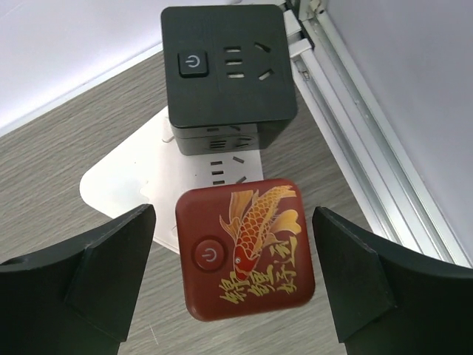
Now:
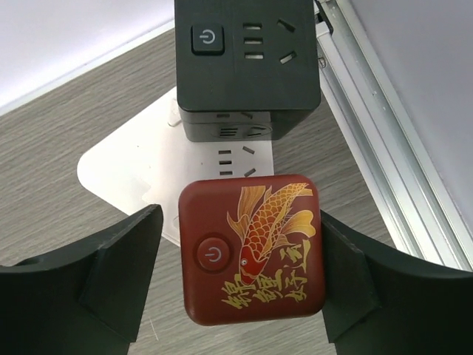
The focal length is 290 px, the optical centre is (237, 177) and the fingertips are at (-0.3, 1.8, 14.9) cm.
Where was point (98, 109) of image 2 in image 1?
[97, 125]
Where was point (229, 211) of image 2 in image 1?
[222, 215]
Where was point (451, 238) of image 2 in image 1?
[438, 243]
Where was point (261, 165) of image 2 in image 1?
[251, 173]
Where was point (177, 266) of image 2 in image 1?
[175, 272]
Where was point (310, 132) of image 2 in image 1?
[295, 141]
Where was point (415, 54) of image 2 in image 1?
[392, 66]
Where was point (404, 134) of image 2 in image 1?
[387, 142]
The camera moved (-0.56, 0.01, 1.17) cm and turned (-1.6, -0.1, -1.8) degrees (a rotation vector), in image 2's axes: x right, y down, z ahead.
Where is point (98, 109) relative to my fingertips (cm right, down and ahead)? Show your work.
Match in image 1: (97, 125)
Lens distortion: small
With the camera's turn undone = (97, 125) rotated by (1.6, 0.1, 1.8) degrees = (99, 112)
Parallax in y = 112 - 109 = 3 px, too small to triangulate
Estimated depth ≈ 22.6 cm
Right of the camera = (x - centre x) * depth / focal length = (98 - 237) * 22.6 / 290 = -10.8 cm
Down from the camera = (y - centre y) * depth / focal length = (109 - 177) * 22.6 / 290 = -5.3 cm
From the fingertips = (right, down, depth) - fingertips = (-10.8, -5.3, 22.6) - (-0.3, 1.8, 14.9) = (-10.5, -7.1, 7.7) cm
Between the fingers? no
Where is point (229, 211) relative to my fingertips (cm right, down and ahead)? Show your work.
Match in image 1: (222, 215)
Lens distortion: small
With the camera's turn undone = (222, 215) rotated by (1.6, 0.1, 1.8) degrees = (221, 206)
Parallax in x = 221 - 229 = -8 px, too small to triangulate
Estimated depth ≈ 10.7 cm
Right of the camera = (x - centre x) * depth / focal length = (229 - 237) * 10.7 / 290 = -0.3 cm
Down from the camera = (y - centre y) * depth / focal length = (211 - 177) * 10.7 / 290 = 1.3 cm
From the fingertips = (right, down, depth) - fingertips = (-0.3, 1.3, 10.7) - (-0.3, 1.8, 14.9) = (0.0, -0.5, -4.2) cm
Between the fingers? no
